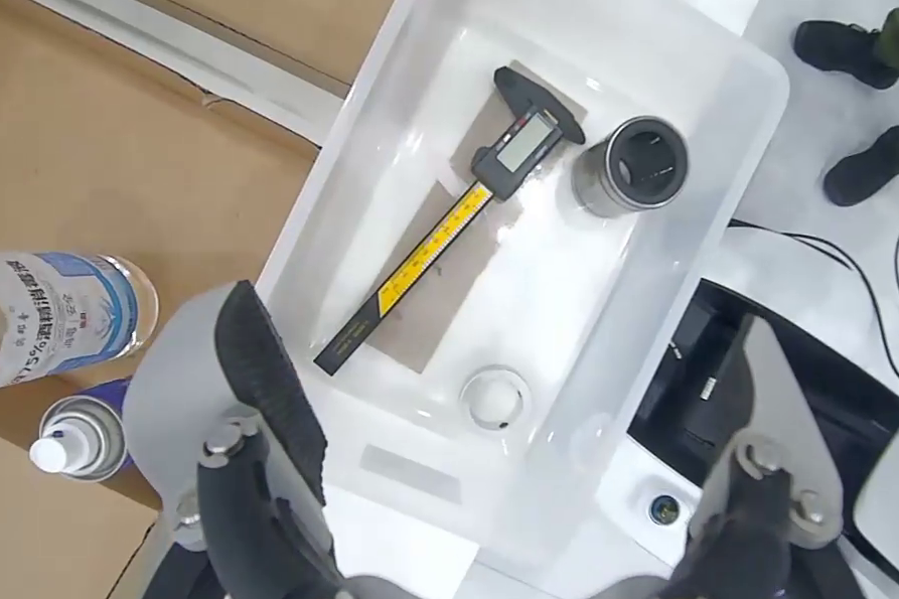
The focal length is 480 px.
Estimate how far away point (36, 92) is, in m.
0.284
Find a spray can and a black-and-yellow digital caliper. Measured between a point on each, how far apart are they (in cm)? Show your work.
Spray can: pixel (78, 443), depth ~ 20.8 cm
Black-and-yellow digital caliper: pixel (543, 122), depth ~ 31.2 cm
Gap across the image ~ 28.3 cm
Depth gap = 31.2 - 20.8 = 10.4 cm
Straight-line distance = sqrt(gap across the image**2 + depth gap**2) = sqrt(28.3**2 + 10.4**2) = 30.2 cm
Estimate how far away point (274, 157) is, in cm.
30.7
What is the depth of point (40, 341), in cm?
21.5
